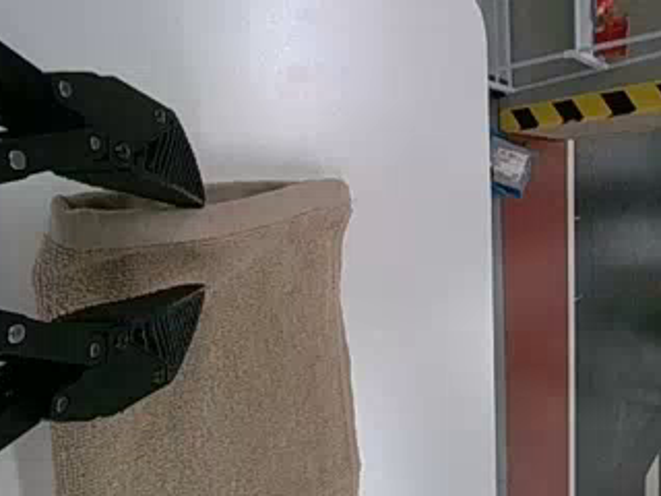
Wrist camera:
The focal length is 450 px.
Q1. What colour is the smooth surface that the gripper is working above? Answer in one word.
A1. White

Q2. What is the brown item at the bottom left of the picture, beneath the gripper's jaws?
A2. a folded towel

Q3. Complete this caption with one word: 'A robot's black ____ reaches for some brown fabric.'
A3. gripper

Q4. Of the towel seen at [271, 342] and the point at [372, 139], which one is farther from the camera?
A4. point at [372, 139]

